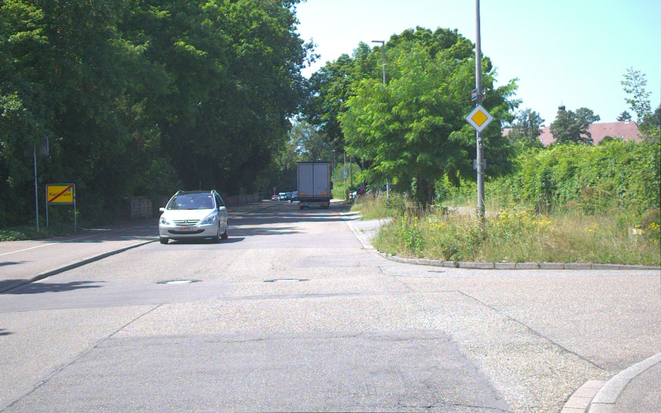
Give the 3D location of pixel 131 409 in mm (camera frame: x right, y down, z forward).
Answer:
(-1322, 1381, 7922)

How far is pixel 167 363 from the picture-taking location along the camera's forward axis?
392 inches

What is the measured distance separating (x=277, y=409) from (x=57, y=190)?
34.2 metres

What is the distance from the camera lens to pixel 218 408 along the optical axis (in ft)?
26.0

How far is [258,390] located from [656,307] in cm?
631

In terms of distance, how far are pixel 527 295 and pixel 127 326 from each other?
17.5 ft

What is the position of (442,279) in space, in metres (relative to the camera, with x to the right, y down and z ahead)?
(1.86, 1.26, 19.26)

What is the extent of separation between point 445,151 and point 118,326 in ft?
95.8

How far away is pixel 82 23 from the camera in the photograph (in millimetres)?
42995

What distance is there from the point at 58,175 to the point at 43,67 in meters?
4.59

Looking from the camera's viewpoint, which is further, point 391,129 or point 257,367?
point 391,129

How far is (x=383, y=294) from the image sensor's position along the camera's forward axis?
53.3ft

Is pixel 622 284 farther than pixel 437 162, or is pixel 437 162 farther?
pixel 437 162

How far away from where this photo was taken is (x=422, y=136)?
1603 inches

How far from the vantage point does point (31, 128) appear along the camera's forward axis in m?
35.6

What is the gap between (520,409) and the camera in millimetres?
7735

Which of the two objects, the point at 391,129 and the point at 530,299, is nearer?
the point at 530,299

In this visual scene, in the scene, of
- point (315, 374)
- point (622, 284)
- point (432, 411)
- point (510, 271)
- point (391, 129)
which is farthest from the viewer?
point (391, 129)

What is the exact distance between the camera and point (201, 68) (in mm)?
58533

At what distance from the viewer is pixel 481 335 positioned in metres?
11.3

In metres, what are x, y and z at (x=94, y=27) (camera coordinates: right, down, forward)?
(-8.43, -6.30, 42.60)

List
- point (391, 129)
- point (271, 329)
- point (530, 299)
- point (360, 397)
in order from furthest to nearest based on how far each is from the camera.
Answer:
point (391, 129) → point (530, 299) → point (271, 329) → point (360, 397)

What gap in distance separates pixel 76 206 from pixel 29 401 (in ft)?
126
